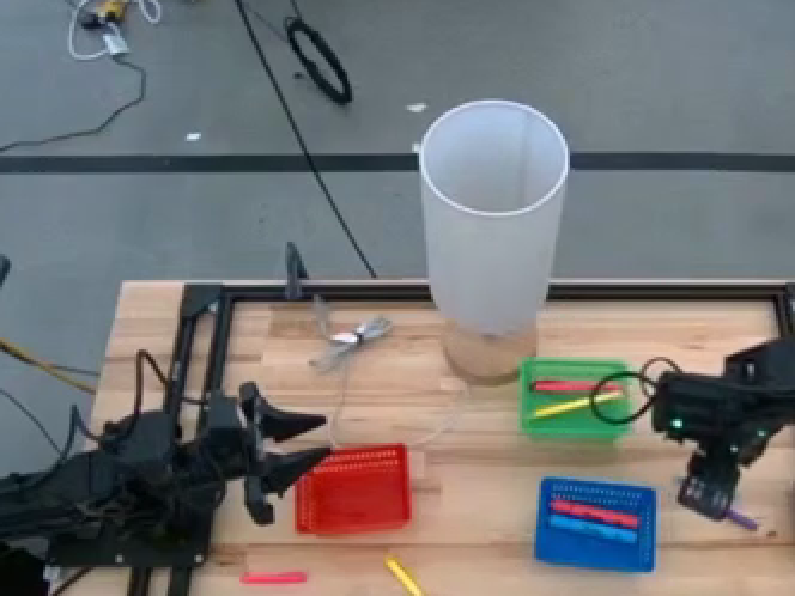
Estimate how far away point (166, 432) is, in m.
0.799
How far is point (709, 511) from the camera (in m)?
0.830
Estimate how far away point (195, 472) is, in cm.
86.4
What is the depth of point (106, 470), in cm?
85.5
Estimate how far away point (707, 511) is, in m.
0.831
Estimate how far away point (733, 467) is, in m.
0.859
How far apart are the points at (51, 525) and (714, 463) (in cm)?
78.5
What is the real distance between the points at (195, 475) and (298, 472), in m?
0.113
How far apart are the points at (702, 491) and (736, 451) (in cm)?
5.7
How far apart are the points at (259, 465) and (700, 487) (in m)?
0.491
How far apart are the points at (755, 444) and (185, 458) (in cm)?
62.6
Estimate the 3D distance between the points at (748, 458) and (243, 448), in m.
0.567
